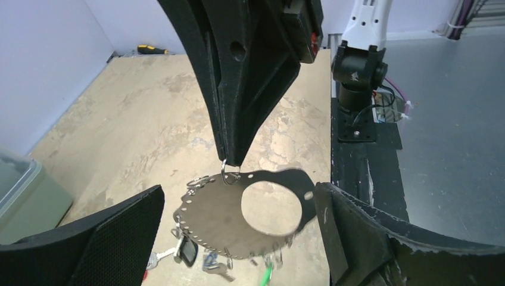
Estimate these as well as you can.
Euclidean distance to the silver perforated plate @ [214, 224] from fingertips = 49 millimetres
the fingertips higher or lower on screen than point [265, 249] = higher
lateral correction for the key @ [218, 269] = left
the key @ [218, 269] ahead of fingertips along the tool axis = 37 millimetres
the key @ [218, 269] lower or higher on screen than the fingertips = lower
